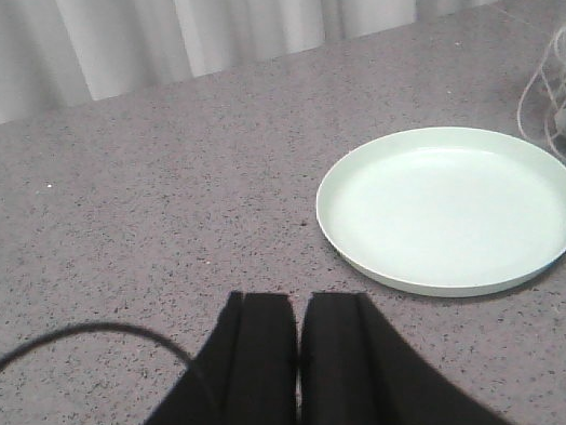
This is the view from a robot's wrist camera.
How far into the scene is the plate at (452,208), counting from the camera? Roughly is fine.
Somewhere near 40 cm.
Guess how far the surface at (134,290) is from the lens. Roughly is fine.
The surface at (134,290) sits about 39 cm away.
Could you work out the distance between the plate at (452,208) and the surface at (554,291)? Roughly is fine.
Somewhere around 10 cm.
Depth of the surface at (4,175) from the viewer? Roughly is fine.
56 cm or so.
Out of the surface at (459,161) and the surface at (197,318), which one is the farther away?
The surface at (459,161) is more distant.
What distance separates the surface at (199,75) from the camera? Roughly is fine.
Looks like 69 cm.
